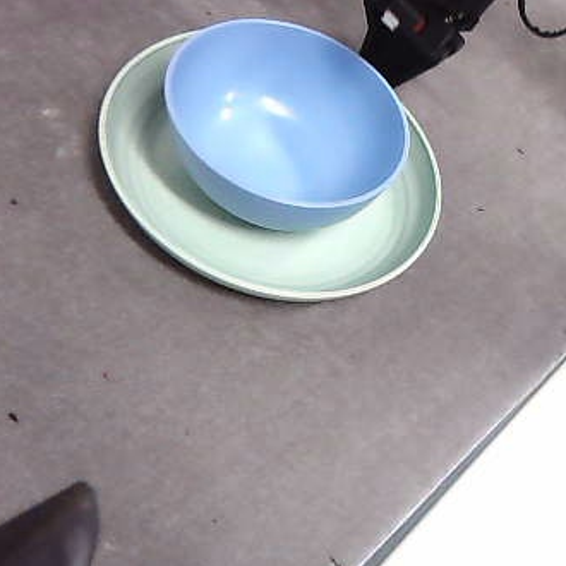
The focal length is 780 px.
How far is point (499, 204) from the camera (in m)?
0.54
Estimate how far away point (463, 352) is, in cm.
45.6
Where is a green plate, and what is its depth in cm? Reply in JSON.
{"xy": [343, 259], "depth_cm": 45.4}
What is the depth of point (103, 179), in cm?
43.1
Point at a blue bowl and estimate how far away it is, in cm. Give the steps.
Position in the image: (294, 132)
Edges: (254, 19), (323, 226)
Size in the image = √((323 - 254)² + (226 - 19)²) = 218 px
True size ≈ 13.2 cm
Depth = focal length × true size / size in the image = 780 × 13.2 / 218 = 47.2 cm
